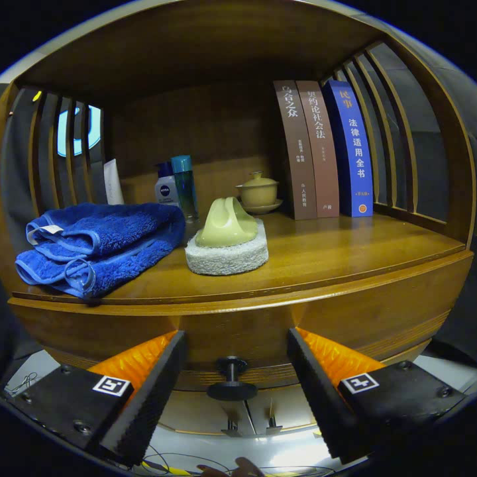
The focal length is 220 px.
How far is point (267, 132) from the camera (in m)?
0.411
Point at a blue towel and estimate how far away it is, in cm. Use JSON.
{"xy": [106, 240], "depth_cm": 16.6}
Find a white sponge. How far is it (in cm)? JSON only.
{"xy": [212, 260], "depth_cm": 16.6}
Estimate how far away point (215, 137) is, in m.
0.414
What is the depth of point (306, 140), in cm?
26.9
